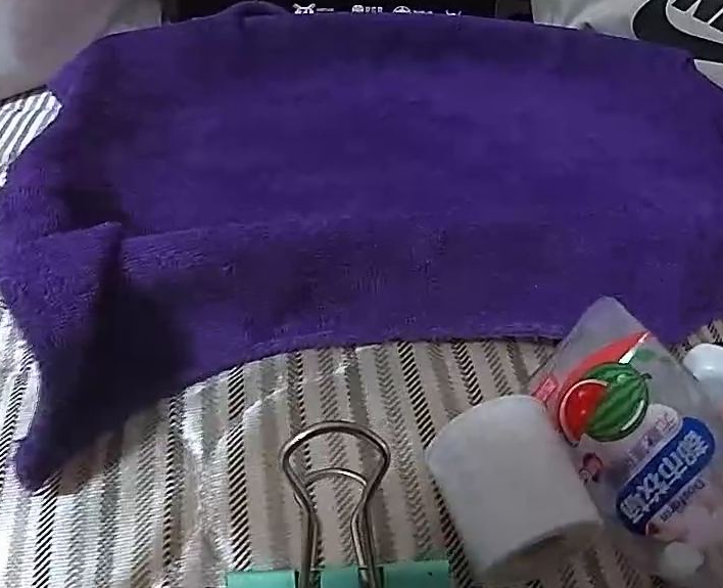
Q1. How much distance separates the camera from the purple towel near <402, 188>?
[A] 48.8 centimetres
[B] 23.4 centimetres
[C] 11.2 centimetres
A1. [B]

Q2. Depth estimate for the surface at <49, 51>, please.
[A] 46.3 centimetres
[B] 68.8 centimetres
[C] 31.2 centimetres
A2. [C]

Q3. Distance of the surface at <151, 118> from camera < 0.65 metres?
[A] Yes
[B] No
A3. [A]

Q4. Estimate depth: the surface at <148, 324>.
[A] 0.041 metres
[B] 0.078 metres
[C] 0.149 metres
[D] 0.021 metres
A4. [C]

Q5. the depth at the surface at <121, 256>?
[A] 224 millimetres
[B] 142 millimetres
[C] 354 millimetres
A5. [B]

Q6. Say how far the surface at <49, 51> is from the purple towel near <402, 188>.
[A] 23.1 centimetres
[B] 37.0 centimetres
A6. [A]

